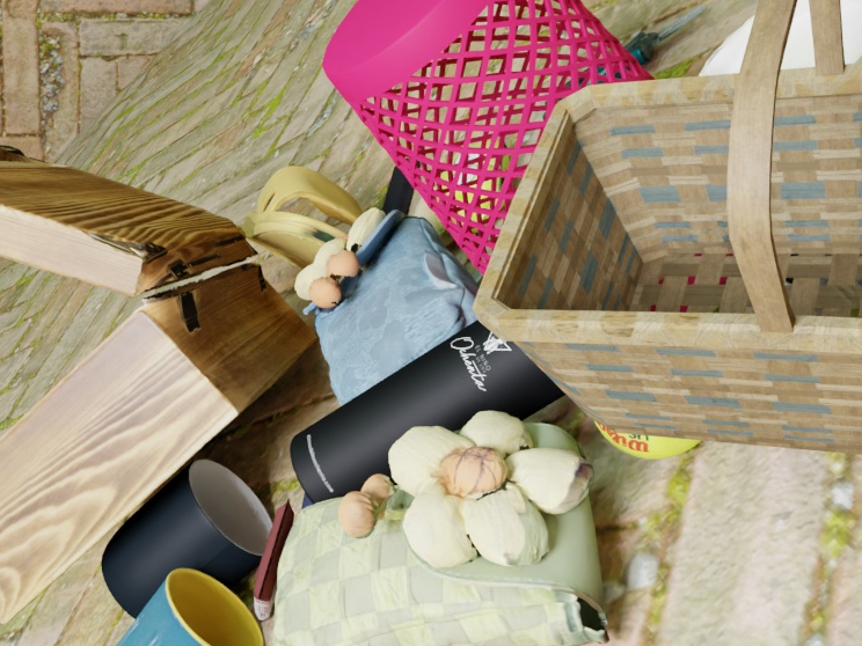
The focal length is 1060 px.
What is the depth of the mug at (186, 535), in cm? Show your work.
Endpoints: (123, 609), (251, 489)
Physical size: about 12.6 cm
Size in pixels = sqrt((251 - 123)^2 + (609 - 489)^2) = 175 px
Depth = focal length * physical size / size in pixels = 1060 * 12.6 / 175 = 76.3 cm
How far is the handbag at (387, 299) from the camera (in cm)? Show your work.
Endpoints: (328, 377), (477, 283)
Physical size: about 11.8 cm
Size in pixels = sqrt((477 - 328)^2 + (377 - 283)^2) = 176 px
Depth = focal length * physical size / size in pixels = 1060 * 11.8 / 176 = 71.1 cm
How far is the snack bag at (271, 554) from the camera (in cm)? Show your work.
Endpoints: (285, 502), (258, 620)
Physical size: about 7.3 cm
Size in pixels = sqrt((285 - 258)^2 + (620 - 502)^2) = 121 px
Depth = focal length * physical size / size in pixels = 1060 * 7.3 / 121 = 64.0 cm
